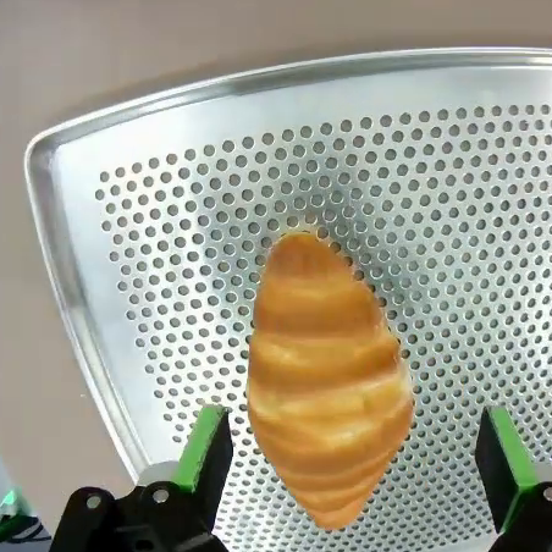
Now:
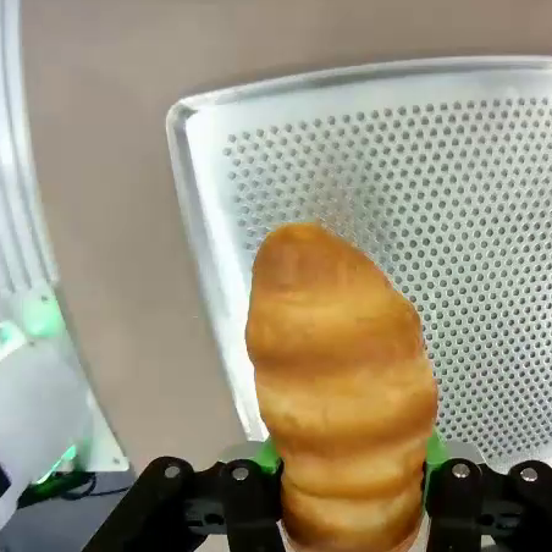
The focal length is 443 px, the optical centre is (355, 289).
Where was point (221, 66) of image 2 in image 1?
[94, 78]
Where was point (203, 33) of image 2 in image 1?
[74, 37]
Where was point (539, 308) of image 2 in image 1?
[516, 378]
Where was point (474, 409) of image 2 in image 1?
[434, 494]
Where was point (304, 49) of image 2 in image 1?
[195, 47]
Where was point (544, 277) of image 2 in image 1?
[524, 342]
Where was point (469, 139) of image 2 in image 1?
[424, 164]
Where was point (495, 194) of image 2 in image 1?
[460, 238]
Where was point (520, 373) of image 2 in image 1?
hidden
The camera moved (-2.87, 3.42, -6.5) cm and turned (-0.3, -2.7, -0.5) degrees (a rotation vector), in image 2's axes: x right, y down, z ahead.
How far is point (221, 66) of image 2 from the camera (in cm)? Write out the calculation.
Same point in image 1: (94, 78)
Lens distortion: too large to triangulate
Depth: about 22.2 cm
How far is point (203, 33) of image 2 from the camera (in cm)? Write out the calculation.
Same point in image 1: (74, 37)
Lens distortion: too large to triangulate
Depth: about 21.4 cm
